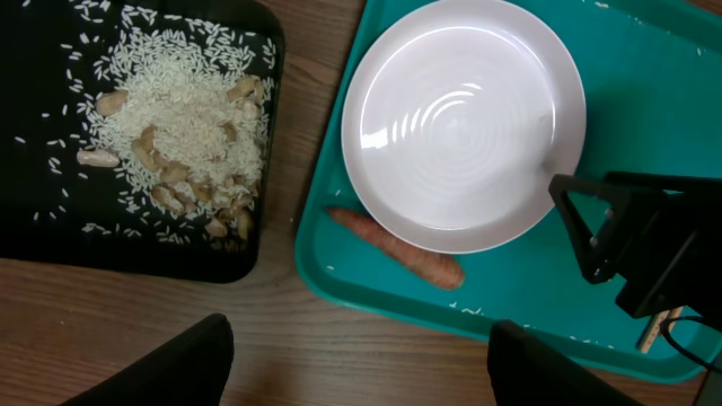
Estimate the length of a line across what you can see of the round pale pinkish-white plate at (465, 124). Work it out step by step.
Actual span ≈ 18.6 cm
Opposite edges: (342, 126), (584, 126)
Span in pixels = 584 - 342 = 242 px
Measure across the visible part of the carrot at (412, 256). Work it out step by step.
Actual span ≈ 11.5 cm
Opposite edges: (332, 218), (462, 280)
Span in pixels = sqrt((462 - 332)^2 + (280 - 218)^2) = 144 px
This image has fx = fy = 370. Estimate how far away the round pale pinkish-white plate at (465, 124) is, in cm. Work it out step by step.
Distance from the camera = focal length * actual span / span in pixels = 370 * 18.6 / 242 = 28.4 cm
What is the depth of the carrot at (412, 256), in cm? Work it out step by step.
Distance from the camera = focal length * actual span / span in pixels = 370 * 11.5 / 144 = 29.5 cm
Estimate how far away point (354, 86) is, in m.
0.263
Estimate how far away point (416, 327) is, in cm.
32.6
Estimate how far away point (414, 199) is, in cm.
29.4
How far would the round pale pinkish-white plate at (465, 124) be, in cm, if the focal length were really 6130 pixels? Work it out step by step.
Distance from the camera = focal length * actual span / span in pixels = 6130 * 18.6 / 242 = 471.1 cm
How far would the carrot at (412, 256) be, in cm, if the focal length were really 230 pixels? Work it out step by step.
Distance from the camera = focal length * actual span / span in pixels = 230 * 11.5 / 144 = 18.4 cm
